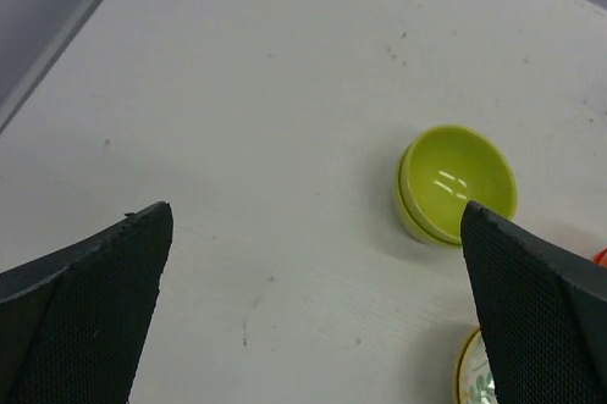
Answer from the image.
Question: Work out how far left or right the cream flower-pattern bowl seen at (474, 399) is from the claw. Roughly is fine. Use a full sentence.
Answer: The TCP must translate sideways to align with the cream flower-pattern bowl seen at (474, 399), by 13 centimetres to the right.

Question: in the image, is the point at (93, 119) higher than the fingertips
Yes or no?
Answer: Yes.

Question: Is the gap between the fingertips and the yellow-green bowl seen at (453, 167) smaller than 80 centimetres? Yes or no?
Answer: Yes

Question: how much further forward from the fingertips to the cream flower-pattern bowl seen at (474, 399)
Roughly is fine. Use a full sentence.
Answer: The forward offset of the cream flower-pattern bowl seen at (474, 399) from the gripper's fingertips along the gripper's pointing direction is 4 centimetres.

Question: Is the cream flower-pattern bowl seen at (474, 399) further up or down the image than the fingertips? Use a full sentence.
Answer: In the image, the cream flower-pattern bowl seen at (474, 399) appears further down.

